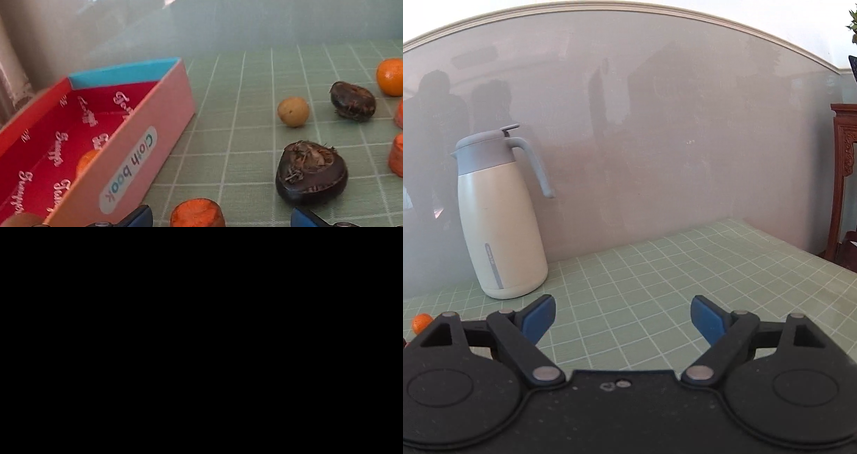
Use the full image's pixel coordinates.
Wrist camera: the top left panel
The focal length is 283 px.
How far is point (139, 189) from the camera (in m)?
0.20
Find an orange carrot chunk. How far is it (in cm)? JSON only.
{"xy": [199, 226], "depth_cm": 14.6}
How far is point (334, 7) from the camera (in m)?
0.38
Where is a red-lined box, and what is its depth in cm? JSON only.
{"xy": [132, 168], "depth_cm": 19.0}
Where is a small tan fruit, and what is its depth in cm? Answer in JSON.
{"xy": [293, 111], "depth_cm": 22.8}
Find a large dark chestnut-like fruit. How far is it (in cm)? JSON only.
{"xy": [311, 173], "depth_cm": 16.2}
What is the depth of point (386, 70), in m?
0.23
